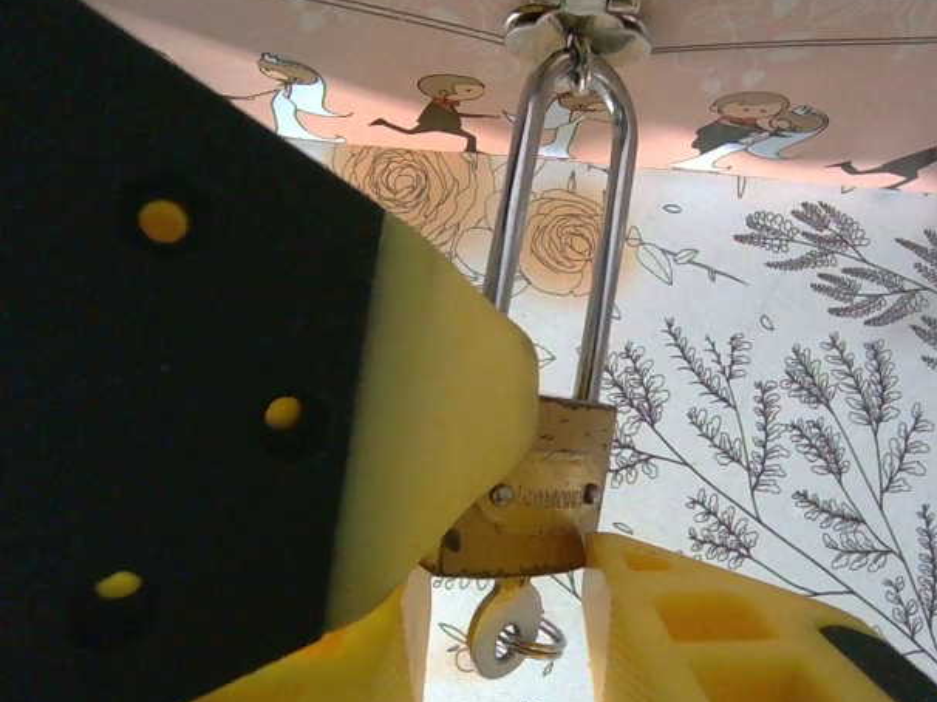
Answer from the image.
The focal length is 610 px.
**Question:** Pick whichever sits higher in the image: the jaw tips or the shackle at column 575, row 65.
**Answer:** In the image, the shackle at column 575, row 65 appears higher than the jaw tips.

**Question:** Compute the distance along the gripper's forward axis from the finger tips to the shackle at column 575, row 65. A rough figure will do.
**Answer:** Approximately 1 inch.

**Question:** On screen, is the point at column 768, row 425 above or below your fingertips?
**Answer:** In the frame, the point at column 768, row 425 is above the fingertips.

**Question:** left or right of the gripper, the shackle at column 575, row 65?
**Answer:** Going by the photo, right.

